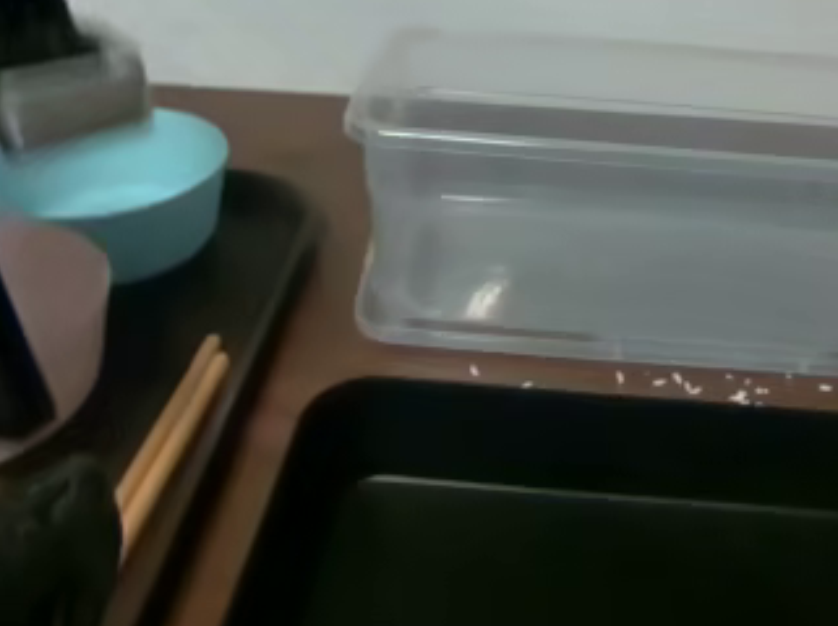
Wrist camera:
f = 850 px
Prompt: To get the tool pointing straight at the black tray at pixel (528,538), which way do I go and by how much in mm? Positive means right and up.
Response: 3, -151

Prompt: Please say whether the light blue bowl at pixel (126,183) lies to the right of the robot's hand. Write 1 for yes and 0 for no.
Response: 0

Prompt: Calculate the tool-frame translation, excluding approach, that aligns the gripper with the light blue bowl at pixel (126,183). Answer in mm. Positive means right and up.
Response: -212, -100

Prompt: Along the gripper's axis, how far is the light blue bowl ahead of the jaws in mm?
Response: 347

